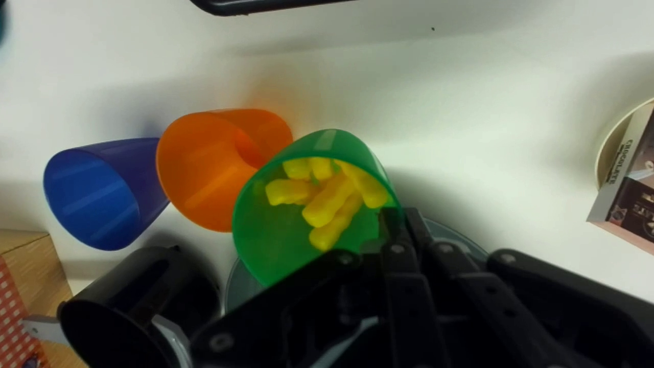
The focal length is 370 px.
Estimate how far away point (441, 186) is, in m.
0.287
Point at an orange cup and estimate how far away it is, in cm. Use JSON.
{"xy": [204, 163], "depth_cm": 27.1}
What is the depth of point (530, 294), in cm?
11.1
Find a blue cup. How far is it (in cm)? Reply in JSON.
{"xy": [97, 194], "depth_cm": 31.0}
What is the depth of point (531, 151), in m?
0.262
